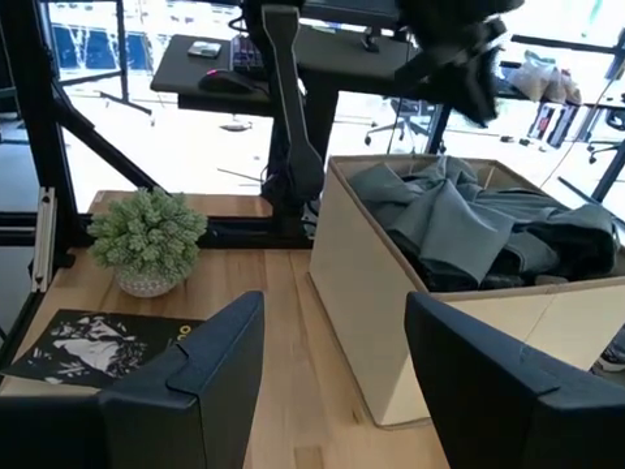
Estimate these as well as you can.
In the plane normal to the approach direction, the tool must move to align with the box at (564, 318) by 27.2 cm to the right and 18.1 cm down.
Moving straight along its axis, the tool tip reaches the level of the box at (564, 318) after 28.9 cm.
